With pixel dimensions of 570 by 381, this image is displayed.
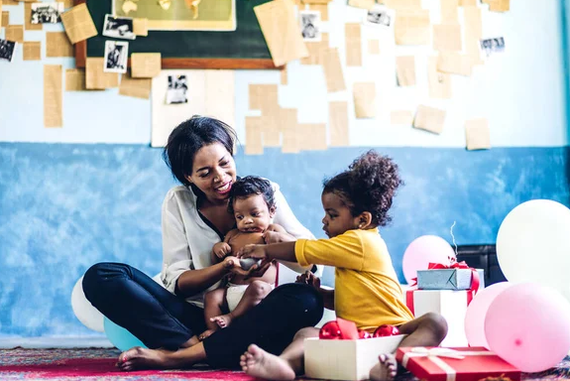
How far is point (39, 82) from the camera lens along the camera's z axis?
2.92 m

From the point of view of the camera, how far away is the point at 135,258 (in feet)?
9.59

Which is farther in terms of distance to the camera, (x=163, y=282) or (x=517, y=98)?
(x=517, y=98)

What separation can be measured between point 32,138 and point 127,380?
1.67m

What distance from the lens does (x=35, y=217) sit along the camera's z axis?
2892mm

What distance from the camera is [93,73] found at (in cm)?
292

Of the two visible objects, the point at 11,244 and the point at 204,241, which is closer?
the point at 204,241

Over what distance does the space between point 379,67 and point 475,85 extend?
440 millimetres

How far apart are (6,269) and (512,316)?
2.13m

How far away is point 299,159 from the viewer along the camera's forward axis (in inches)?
118

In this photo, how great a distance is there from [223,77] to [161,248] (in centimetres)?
76

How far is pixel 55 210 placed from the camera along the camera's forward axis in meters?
2.90

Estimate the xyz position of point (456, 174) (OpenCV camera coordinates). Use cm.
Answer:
(75, -7, 306)

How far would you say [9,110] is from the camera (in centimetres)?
290

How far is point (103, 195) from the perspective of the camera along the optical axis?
9.58ft

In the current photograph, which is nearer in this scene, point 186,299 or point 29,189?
point 186,299

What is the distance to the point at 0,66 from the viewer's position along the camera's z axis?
291cm

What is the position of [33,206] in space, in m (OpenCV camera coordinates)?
(-1.04, 0.07, 2.90)

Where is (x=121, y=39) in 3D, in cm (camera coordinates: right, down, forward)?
(-69, -63, 294)

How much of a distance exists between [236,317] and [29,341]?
4.50 feet

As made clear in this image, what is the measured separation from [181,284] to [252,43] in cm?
144
